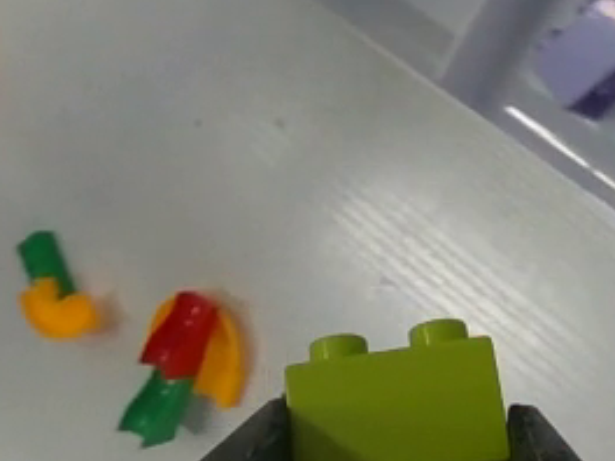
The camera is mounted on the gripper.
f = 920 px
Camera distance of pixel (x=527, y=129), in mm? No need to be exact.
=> About 306 mm
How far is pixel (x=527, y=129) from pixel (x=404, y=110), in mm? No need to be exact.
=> About 52 mm
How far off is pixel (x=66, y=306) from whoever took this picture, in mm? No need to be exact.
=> About 418 mm
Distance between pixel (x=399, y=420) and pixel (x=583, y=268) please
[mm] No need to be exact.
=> About 187 mm
